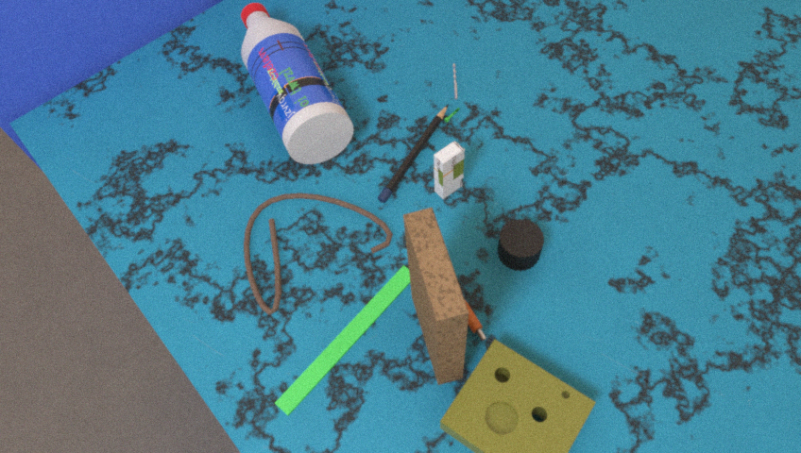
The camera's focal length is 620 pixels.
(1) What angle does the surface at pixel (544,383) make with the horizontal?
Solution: 0°
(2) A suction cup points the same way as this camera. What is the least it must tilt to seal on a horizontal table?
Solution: 31°
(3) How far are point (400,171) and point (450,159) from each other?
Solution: 7 cm
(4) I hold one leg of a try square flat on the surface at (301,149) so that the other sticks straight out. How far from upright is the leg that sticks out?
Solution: 90°
